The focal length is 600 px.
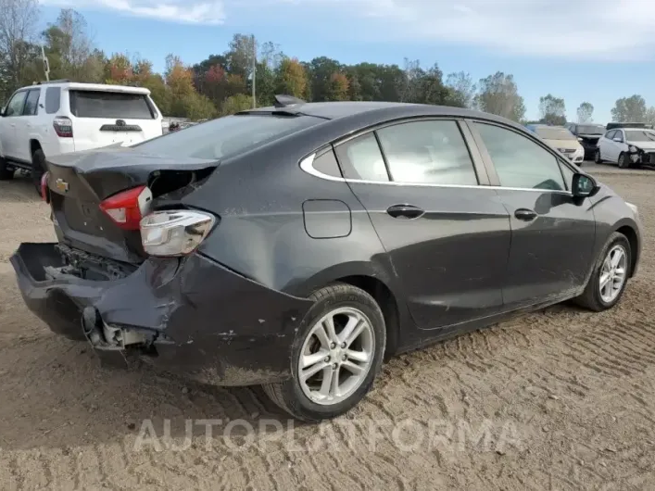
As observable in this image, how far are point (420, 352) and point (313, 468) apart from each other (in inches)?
57.8

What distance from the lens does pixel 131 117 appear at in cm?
1000

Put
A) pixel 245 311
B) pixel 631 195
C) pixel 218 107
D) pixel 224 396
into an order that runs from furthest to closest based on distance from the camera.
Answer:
pixel 218 107 → pixel 631 195 → pixel 224 396 → pixel 245 311

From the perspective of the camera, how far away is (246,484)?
256 cm

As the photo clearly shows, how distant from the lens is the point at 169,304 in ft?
8.41

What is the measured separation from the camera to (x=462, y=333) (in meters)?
3.72

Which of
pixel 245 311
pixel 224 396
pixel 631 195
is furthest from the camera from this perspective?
pixel 631 195

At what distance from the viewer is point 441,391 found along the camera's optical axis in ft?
11.2

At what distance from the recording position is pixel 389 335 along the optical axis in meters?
3.32

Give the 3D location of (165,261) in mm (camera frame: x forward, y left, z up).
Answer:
(2605, 707, -71)

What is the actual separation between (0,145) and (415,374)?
1113cm

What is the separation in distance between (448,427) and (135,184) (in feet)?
6.38

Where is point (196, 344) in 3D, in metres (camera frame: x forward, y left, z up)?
(2.60, 0.57, -0.43)

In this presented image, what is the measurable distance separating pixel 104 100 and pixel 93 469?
8.39 m

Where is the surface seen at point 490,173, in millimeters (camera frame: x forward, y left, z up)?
(3759, -1028, 453)

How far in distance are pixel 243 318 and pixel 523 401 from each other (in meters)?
1.71

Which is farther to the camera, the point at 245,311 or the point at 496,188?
the point at 496,188

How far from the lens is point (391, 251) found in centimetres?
311

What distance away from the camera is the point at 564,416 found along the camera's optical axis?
318cm

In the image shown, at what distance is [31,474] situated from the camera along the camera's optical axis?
8.50ft

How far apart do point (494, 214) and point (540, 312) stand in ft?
5.18

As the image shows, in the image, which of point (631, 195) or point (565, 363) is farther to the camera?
point (631, 195)
